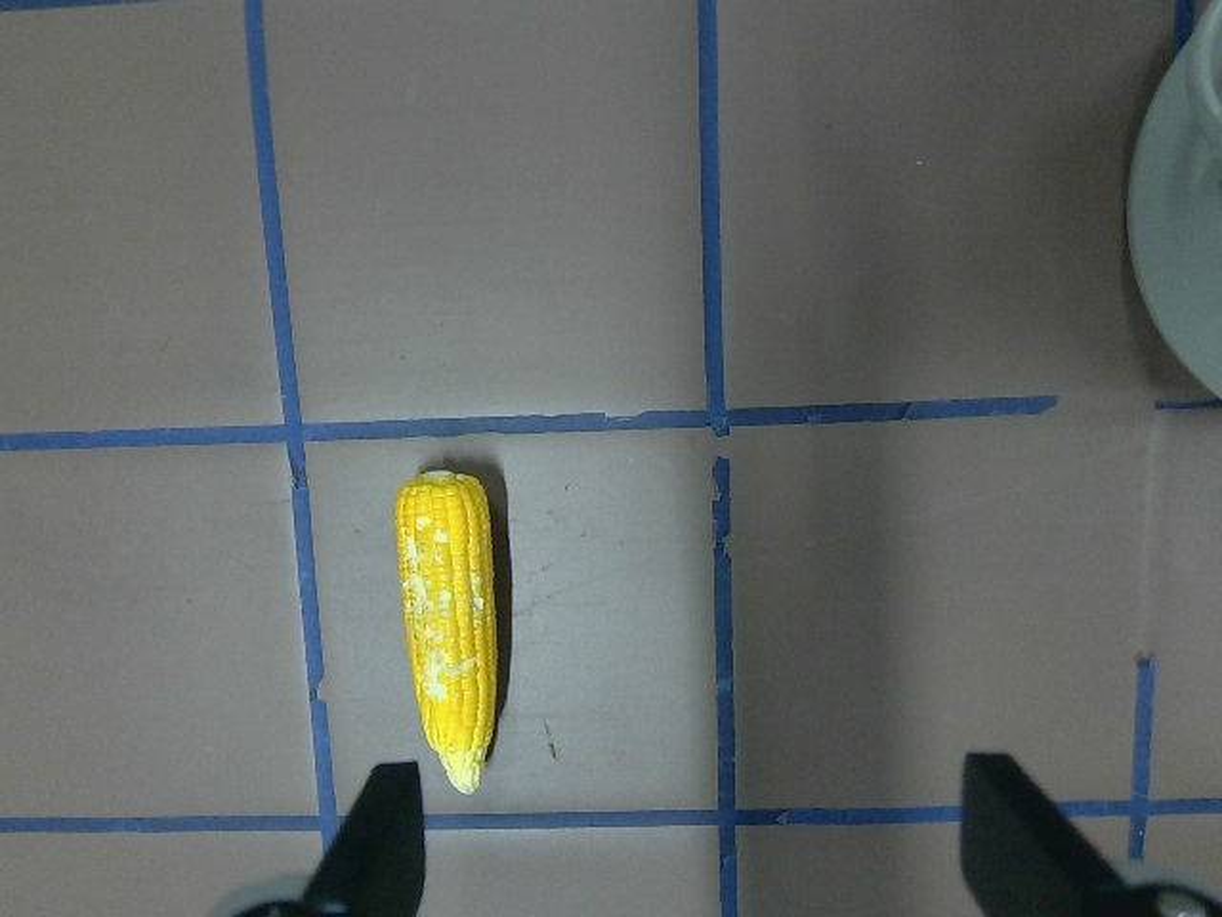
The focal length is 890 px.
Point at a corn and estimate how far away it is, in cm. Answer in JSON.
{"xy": [443, 507], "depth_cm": 45.3}
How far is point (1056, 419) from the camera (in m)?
0.478
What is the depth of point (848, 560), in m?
0.494
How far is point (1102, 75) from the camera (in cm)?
45.0
